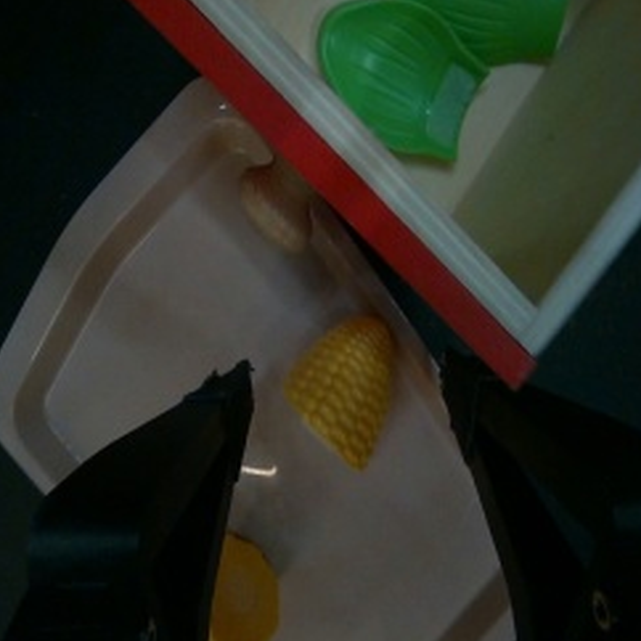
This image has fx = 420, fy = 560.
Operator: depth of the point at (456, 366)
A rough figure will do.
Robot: Roughly 0.13 m from the viewpoint.
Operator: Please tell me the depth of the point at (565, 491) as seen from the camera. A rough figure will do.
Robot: 0.08 m.
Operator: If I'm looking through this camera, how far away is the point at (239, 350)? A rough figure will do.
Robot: Looks like 0.18 m.
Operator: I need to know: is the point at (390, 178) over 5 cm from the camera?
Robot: yep
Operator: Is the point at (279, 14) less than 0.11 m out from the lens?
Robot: nope
